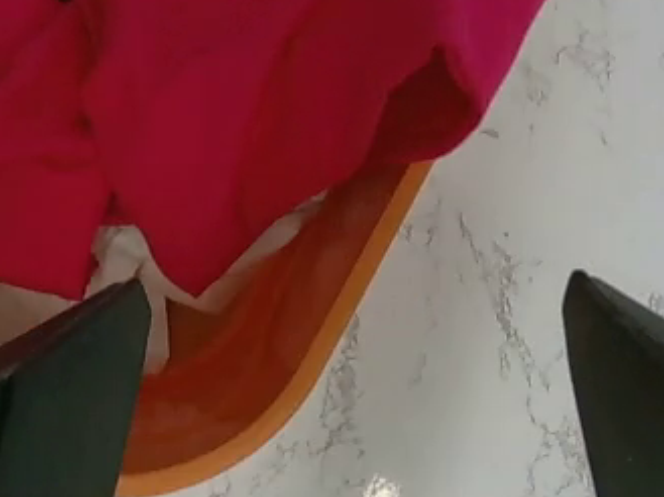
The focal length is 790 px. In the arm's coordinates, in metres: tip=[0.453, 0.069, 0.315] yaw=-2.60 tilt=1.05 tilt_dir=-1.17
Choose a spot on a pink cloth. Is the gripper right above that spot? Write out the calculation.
Pink cloth: pixel (301, 13)
Where the gripper would land: (241, 313)
Gap right in the image ~ 0.012 m
Gap up in the image ~ 0.113 m
Image right, in the arm's axes = (cos(yaw), sin(yaw)) = (cos(-2.60), sin(-2.60)) = (-0.857, -0.516)
Image up, in the arm's axes = (-sin(yaw), cos(yaw)) = (0.516, -0.857)
Move = gap right * image right + gap up * image up = 0.012 * (-0.857, -0.516) + 0.113 * (0.516, -0.857) = (0.048, -0.103) m
Target = tip + move = (0.453, 0.069) + (0.048, -0.103) = (0.501, -0.034) m
Distance to move = sqrt(0.048**2 + (-0.103)**2) = 0.114 m
Lined up (within 0.02 m)? 0.114 >= 0.02, so no
